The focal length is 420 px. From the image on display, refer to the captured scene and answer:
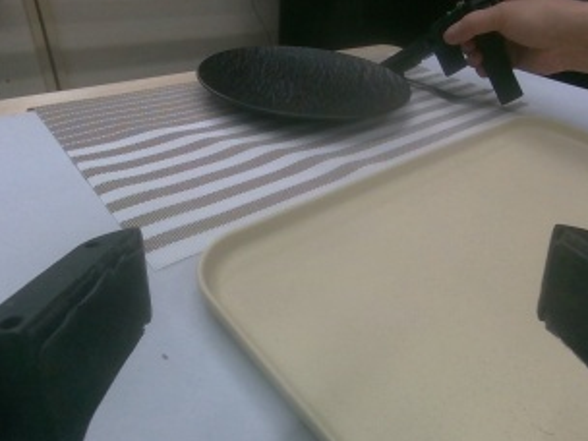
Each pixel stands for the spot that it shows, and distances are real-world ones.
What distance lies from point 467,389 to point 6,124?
0.370m

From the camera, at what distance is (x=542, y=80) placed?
55.2 cm

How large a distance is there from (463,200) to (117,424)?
24.2cm

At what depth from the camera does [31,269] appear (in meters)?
0.209

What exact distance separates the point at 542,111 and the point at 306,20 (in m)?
1.201

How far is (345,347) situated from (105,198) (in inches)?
6.88

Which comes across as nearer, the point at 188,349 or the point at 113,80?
the point at 188,349

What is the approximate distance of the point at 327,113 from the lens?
0.373 m

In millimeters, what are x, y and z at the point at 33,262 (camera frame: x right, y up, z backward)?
(-132, -21, -214)

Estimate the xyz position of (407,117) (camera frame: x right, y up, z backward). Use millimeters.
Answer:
(111, 102, -409)

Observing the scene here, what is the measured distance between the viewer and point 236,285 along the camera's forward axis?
207 mm

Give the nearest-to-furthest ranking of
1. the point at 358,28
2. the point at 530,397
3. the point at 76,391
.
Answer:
1. the point at 76,391
2. the point at 530,397
3. the point at 358,28

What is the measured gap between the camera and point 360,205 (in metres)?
0.271

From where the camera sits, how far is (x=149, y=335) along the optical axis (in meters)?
0.183

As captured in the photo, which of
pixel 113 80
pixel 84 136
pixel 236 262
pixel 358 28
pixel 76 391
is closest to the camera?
pixel 76 391

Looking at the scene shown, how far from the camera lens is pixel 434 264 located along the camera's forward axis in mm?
232

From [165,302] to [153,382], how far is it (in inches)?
1.63

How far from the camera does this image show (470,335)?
193 mm

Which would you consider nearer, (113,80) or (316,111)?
(316,111)

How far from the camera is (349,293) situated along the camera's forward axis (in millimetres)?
209

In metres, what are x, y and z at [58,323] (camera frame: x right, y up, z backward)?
(-0.035, -0.015, -0.063)

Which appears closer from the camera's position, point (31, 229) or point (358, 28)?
point (31, 229)

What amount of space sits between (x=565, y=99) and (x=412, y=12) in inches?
32.50
